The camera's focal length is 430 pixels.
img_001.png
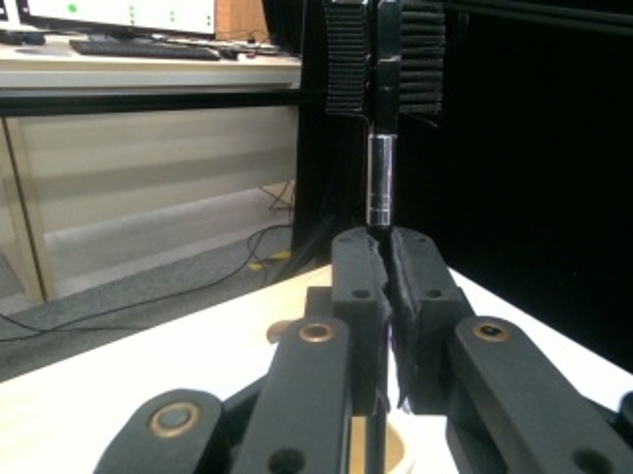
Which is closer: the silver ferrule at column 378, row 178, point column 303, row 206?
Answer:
The silver ferrule at column 378, row 178.
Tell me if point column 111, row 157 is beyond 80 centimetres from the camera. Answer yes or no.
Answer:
Yes.
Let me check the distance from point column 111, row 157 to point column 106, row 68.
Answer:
27 centimetres.
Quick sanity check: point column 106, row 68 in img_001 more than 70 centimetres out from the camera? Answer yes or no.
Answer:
Yes.
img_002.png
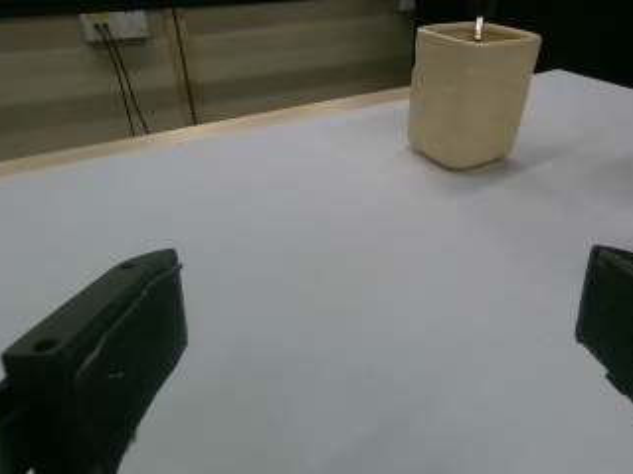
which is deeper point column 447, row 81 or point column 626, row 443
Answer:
Point column 447, row 81.
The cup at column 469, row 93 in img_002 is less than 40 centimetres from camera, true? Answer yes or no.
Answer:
Yes.
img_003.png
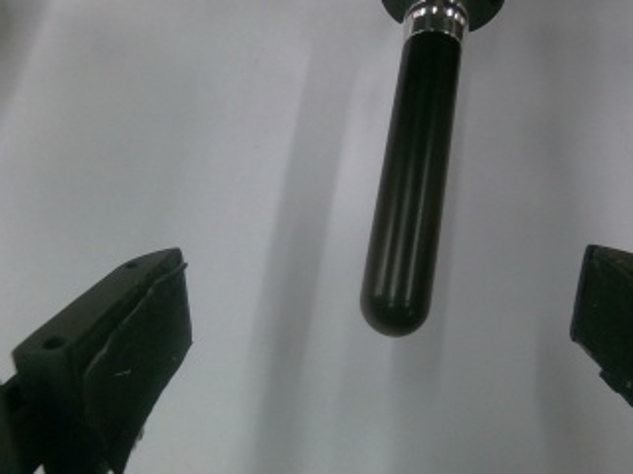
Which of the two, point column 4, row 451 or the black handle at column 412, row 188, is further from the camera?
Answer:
The black handle at column 412, row 188.
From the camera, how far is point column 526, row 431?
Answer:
14 centimetres.
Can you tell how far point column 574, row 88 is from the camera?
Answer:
18 centimetres.
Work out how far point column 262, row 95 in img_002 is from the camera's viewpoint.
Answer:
163 centimetres.
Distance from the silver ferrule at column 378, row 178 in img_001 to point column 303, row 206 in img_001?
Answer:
140 centimetres.
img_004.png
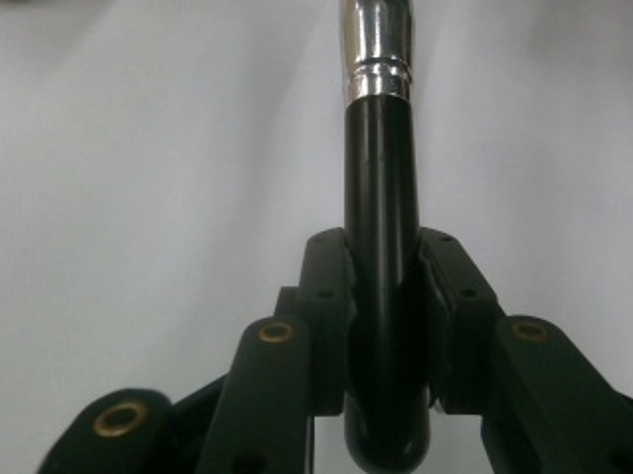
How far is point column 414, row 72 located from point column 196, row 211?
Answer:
12 centimetres.
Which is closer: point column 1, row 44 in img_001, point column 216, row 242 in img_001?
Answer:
Point column 1, row 44 in img_001.
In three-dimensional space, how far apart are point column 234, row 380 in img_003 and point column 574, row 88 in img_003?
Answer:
18 centimetres.
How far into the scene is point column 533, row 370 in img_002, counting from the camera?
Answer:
21 centimetres.
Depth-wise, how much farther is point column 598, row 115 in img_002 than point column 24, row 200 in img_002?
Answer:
14 centimetres.
